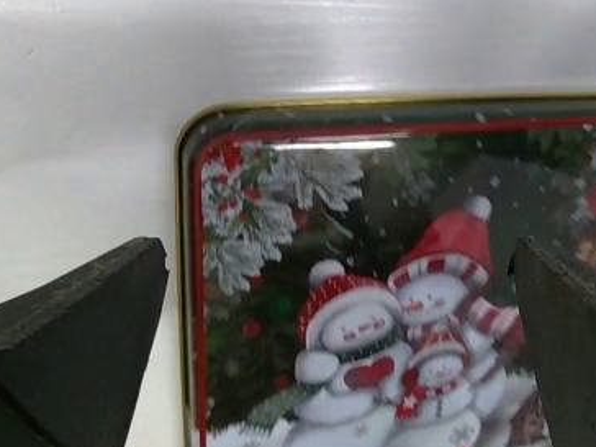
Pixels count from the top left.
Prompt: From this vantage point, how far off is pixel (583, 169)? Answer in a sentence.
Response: I'd say 213 mm.

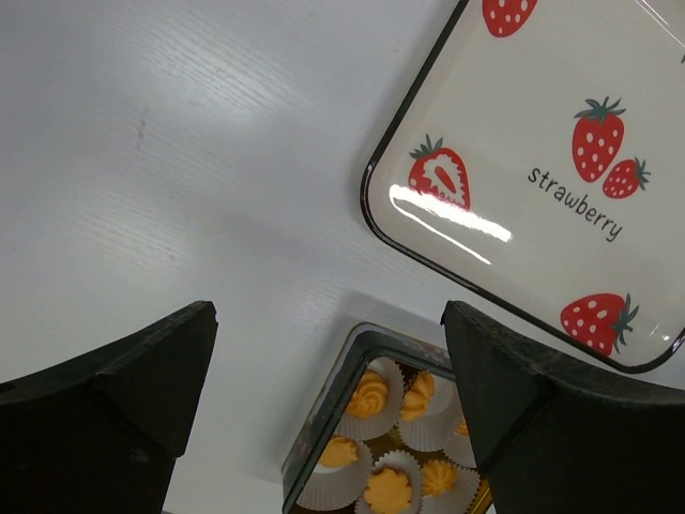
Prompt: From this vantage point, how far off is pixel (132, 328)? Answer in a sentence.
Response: I'd say 311 mm.

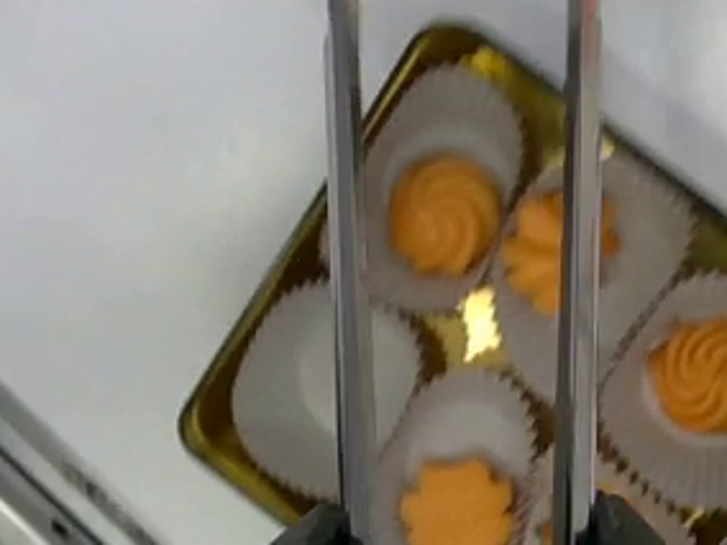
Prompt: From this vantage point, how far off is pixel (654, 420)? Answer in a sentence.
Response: I'd say 322 mm.

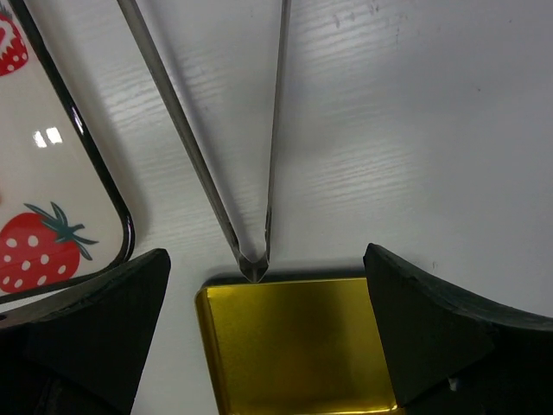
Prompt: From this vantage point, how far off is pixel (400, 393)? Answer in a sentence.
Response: I'd say 109 mm.

